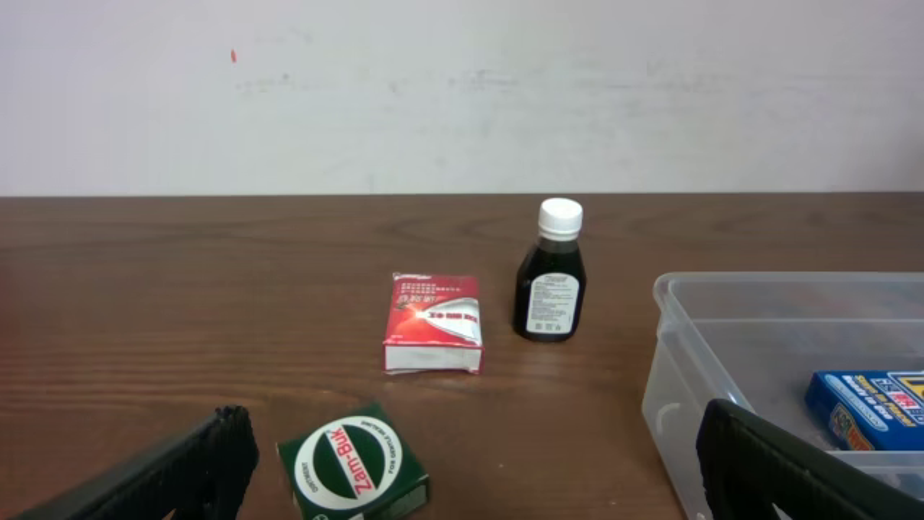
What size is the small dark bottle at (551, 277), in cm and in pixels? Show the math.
True span ≈ 11.4 cm
Edges: (545, 342), (559, 198)
Apparent span = √((559 - 545)² + (342 - 198)²) = 145 px
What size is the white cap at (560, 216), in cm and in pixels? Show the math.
True span ≈ 3.0 cm
Edges: (560, 198), (560, 240)
Apparent span = 240 - 198 = 42 px
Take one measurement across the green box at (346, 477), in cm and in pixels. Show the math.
True span ≈ 5.9 cm
Edges: (296, 499), (409, 450)
Apparent span = √((409 - 296)² + (499 - 450)²) = 123 px
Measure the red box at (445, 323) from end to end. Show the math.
True span ≈ 6.6 cm
Edges: (389, 323), (480, 323)
Apparent span = 480 - 389 = 91 px
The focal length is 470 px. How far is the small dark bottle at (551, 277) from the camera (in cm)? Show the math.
Distance from the camera = focal length × true span / apparent span = 470 × 11.4 / 145 = 37.0 cm
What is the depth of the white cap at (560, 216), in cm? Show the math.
Distance from the camera = focal length × true span / apparent span = 470 × 3.0 / 42 = 33.6 cm
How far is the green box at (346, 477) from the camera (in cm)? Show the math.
Distance from the camera = focal length × true span / apparent span = 470 × 5.9 / 123 = 22.5 cm
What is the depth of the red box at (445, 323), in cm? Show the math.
Distance from the camera = focal length × true span / apparent span = 470 × 6.6 / 91 = 34.1 cm
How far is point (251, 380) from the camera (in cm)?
32.7
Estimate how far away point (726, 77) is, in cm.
56.6
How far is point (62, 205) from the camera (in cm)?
54.9
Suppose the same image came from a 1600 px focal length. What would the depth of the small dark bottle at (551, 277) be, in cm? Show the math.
Distance from the camera = focal length × true span / apparent span = 1600 × 11.4 / 145 = 125.8 cm
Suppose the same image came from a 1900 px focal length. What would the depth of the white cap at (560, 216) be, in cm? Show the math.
Distance from the camera = focal length × true span / apparent span = 1900 × 3.0 / 42 = 135.7 cm
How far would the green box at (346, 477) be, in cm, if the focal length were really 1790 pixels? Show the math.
Distance from the camera = focal length × true span / apparent span = 1790 × 5.9 / 123 = 85.9 cm
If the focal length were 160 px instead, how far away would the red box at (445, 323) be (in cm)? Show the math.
Distance from the camera = focal length × true span / apparent span = 160 × 6.6 / 91 = 11.6 cm
